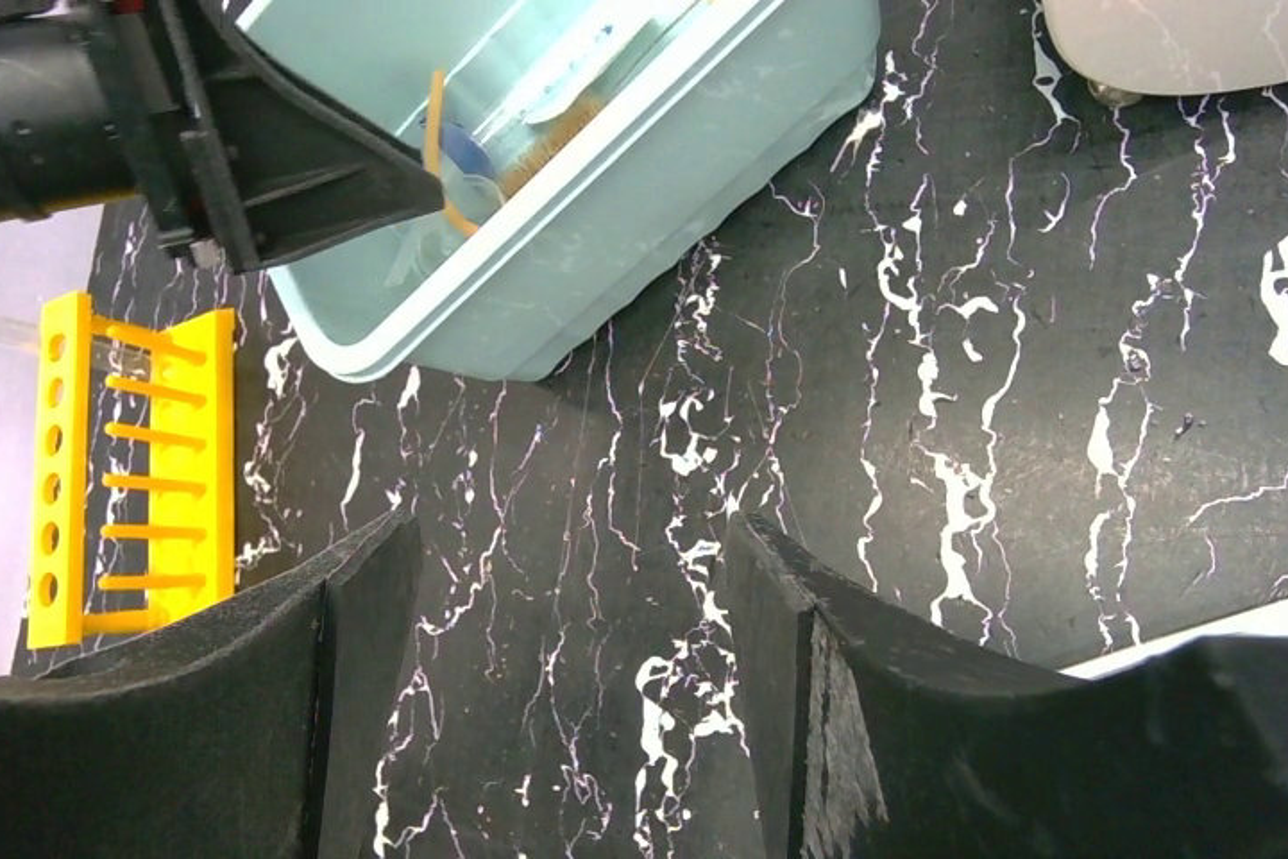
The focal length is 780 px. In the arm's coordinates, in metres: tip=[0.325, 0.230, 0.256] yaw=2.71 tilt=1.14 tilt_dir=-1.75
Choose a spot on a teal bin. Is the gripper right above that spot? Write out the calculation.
Teal bin: at (725, 79)
Spot straight below the gripper: (833, 567)
Offset right in the picture ≈ -0.002 m
Offset up in the picture ≈ 0.176 m
Picture right, in the arm's axes = (cos(yaw), sin(yaw)) = (cos(2.71), sin(2.71)) = (-0.908, 0.418)
Picture up, in the arm's axes = (-sin(yaw), cos(yaw)) = (-0.418, -0.908)
Move = offset right * picture right + offset up * picture up = -0.002 * (-0.908, 0.418) + 0.176 * (-0.418, -0.908) = (-0.072, -0.161) m
New position = tip + move = (0.325, 0.230) + (-0.072, -0.161) = (0.253, 0.069) m
Distance to move = sqrt((-0.072)^2 + (-0.161)^2) = 0.176 m
Lined up (within 0.02 m)? 0.176 >= 0.02, so no
